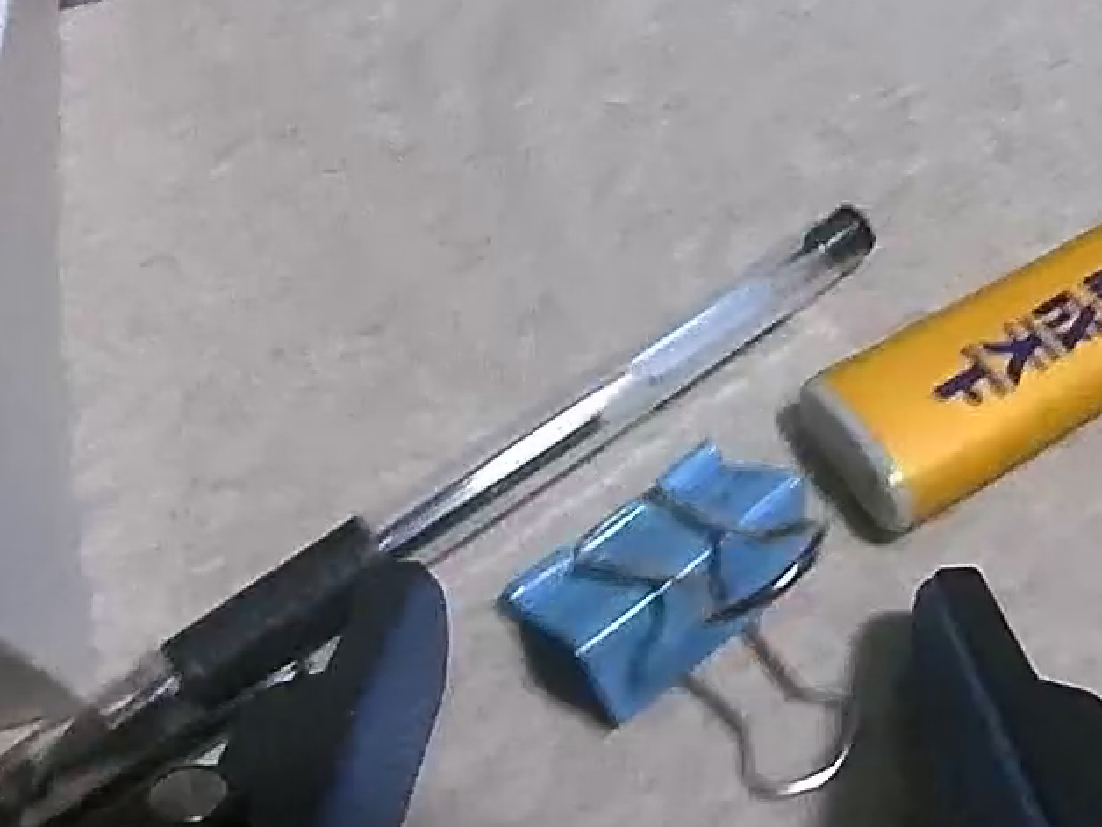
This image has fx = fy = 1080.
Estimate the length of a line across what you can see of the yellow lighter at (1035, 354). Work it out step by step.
Real size ≈ 2.4 cm
Opposite edges: (994, 280), (1078, 429)
Size in the image = √((1078 − 994)² + (429 − 280)²) = 171 px
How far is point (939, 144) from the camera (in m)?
0.179
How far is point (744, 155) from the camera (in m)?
0.176
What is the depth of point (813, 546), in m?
0.130
